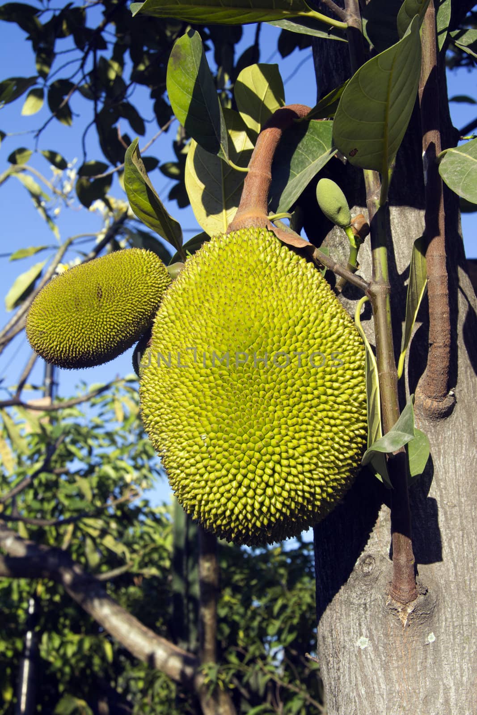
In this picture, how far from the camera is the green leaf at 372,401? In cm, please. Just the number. 88.0
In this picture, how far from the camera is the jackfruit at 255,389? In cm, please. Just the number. 88.4
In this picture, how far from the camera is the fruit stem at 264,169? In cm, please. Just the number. 104.9
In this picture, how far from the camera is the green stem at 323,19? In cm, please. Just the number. 98.8
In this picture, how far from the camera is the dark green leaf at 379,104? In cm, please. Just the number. 85.7
